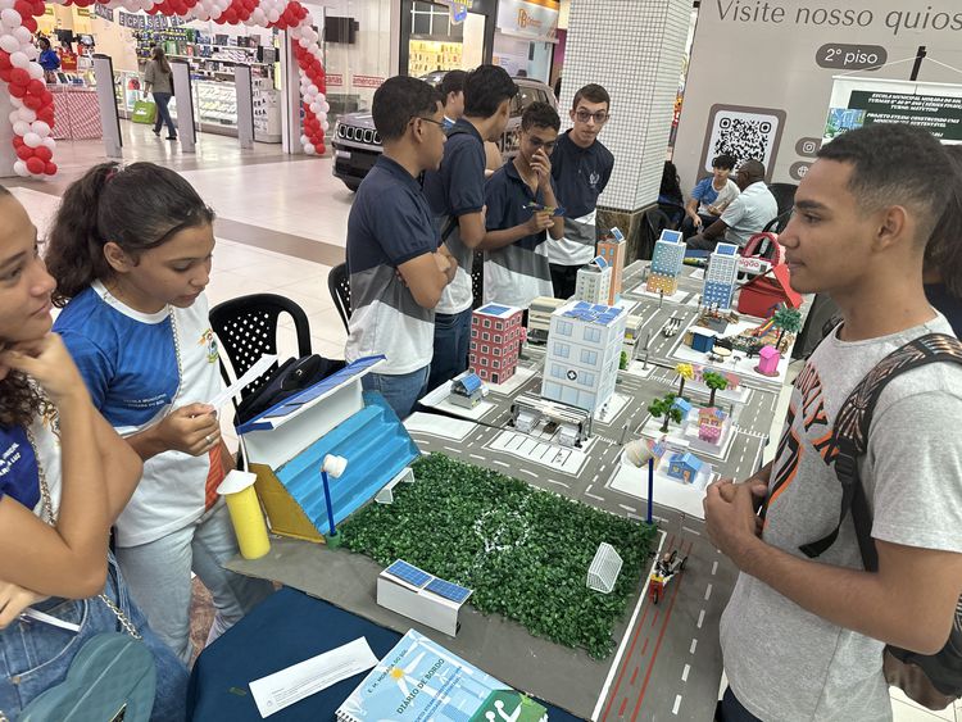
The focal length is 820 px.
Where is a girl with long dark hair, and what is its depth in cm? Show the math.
Position in the image: (154, 378)
Edge pixels: (116, 163), (189, 659)
Apparent size = sqrt((189 - 116)**2 + (659 - 163)**2) = 501 px
Physical size ~ 86.1 cm
Distance = focal length * physical size / apparent size = 820 * 86.1 / 501 = 140.9 cm
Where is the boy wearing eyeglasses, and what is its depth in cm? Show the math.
Position in the image: (398, 245)
Edge pixels: (395, 412), (405, 78)
Apparent size = sqrt((405 - 395)**2 + (412 - 78)**2) = 334 px
Physical size ~ 78.0 cm
Distance = focal length * physical size / apparent size = 820 * 78.0 / 334 = 191.5 cm
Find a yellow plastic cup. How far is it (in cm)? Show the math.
Position in the image: (245, 513)
Edge pixels: (234, 470), (258, 558)
Apparent size = sqrt((258 - 234)**2 + (558 - 470)**2) = 91 px
Physical size ~ 15.9 cm
Distance = focal length * physical size / apparent size = 820 * 15.9 / 91 = 143.3 cm
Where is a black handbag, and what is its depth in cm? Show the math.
Position in the image: (286, 384)
Edge pixels: (236, 414), (341, 361)
Apparent size = sqrt((341 - 236)**2 + (414 - 361)**2) = 118 px
Physical size ~ 23.1 cm
Distance = focal length * physical size / apparent size = 820 * 23.1 / 118 = 160.5 cm
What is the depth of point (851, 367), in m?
1.102
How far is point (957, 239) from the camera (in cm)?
108.6
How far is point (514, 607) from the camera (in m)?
1.332
